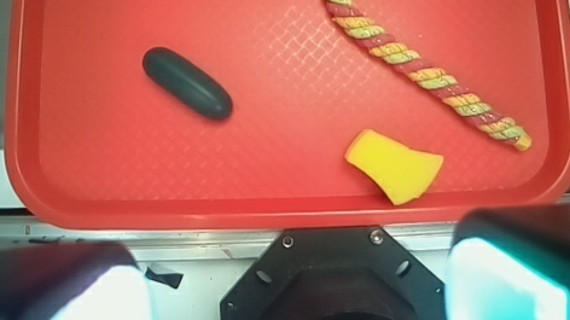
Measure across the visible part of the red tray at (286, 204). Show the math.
Real span ≈ 41.4 cm
Opposite edges: (10, 34), (568, 17)
Span in the image = √((568 - 10)² + (34 - 17)²) = 558 px
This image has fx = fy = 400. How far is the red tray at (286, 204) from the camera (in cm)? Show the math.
Depth = focal length · real span / span in the image = 400 · 41.4 / 558 = 29.7 cm
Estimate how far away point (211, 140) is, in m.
0.286
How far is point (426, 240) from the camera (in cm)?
28.1
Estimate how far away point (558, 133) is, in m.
0.283
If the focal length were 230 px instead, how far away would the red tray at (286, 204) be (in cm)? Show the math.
Depth = focal length · real span / span in the image = 230 · 41.4 / 558 = 17.1 cm
